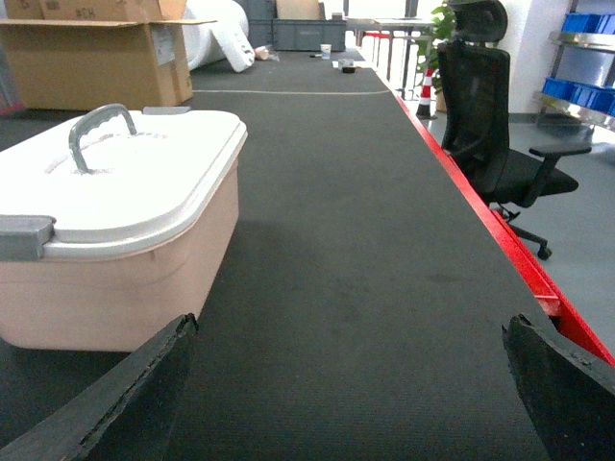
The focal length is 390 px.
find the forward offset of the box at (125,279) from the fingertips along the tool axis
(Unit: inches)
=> 6.2 inches
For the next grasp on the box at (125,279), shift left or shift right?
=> left
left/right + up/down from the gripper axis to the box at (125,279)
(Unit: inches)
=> left: 6.1 inches, then down: 4.0 inches
